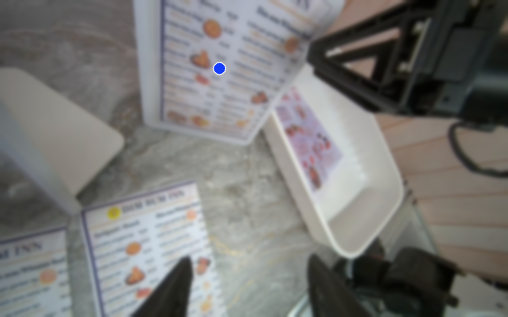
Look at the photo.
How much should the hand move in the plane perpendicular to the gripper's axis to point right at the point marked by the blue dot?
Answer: 0.03 meters left / 0.09 meters up
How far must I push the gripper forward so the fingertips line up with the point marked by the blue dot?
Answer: 0.14 meters
